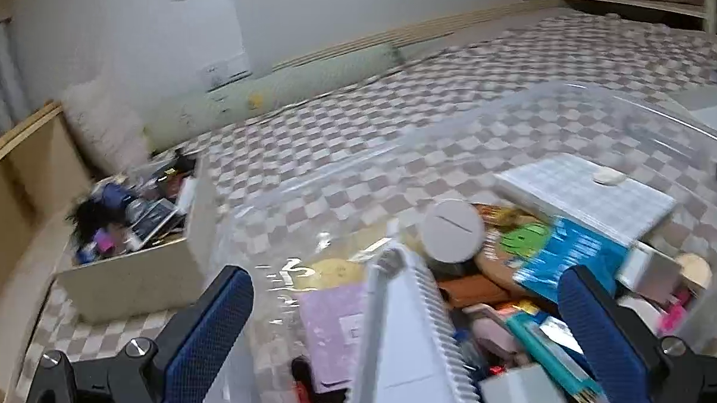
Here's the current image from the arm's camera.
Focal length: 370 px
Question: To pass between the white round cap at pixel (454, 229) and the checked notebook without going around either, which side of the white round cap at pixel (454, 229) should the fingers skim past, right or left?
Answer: Right

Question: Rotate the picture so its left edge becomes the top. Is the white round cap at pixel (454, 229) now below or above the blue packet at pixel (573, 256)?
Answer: Above

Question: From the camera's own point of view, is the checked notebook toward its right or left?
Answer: Right

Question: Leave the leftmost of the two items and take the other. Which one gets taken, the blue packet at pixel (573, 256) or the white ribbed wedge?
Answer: The blue packet

